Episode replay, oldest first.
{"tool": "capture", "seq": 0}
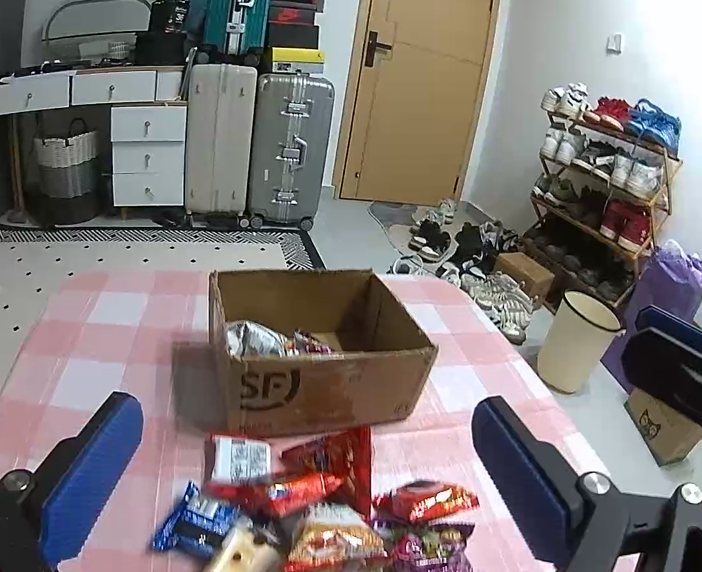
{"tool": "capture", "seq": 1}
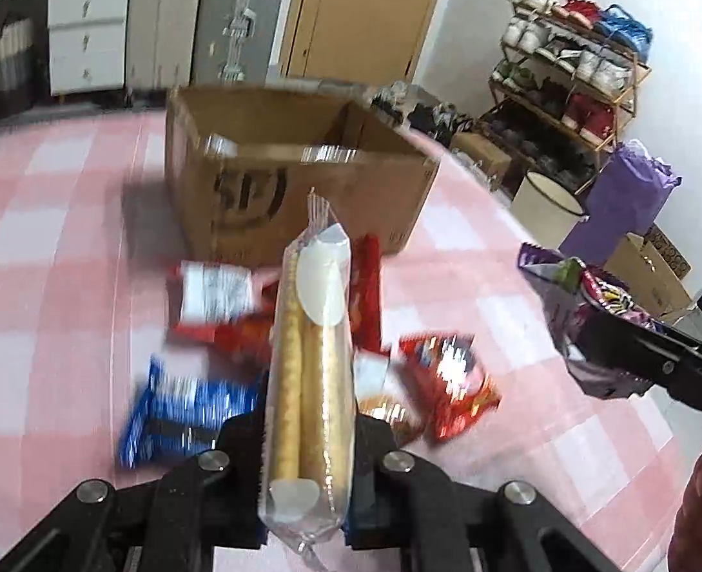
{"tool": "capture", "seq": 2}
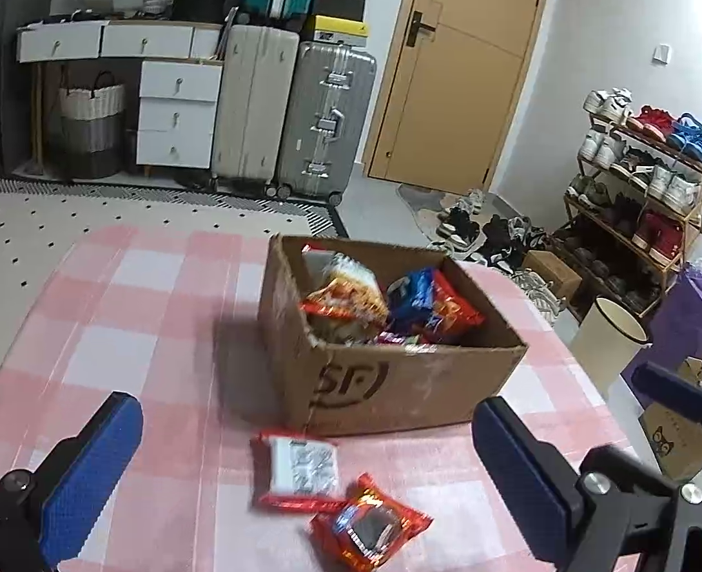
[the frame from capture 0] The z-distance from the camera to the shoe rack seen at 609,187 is 177 cm.
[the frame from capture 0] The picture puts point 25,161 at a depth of 171 cm.
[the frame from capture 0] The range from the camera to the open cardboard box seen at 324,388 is 44 cm.
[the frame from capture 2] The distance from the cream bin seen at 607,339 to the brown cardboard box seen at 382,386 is 139 cm.
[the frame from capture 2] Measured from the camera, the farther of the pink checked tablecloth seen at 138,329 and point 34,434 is the pink checked tablecloth seen at 138,329.
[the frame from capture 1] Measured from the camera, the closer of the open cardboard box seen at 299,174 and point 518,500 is point 518,500.
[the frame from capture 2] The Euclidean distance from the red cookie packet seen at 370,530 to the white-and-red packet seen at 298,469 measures 8 cm.
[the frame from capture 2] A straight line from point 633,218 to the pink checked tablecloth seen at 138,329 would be 228 cm long.
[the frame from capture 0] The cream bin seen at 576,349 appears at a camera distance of 148 cm.
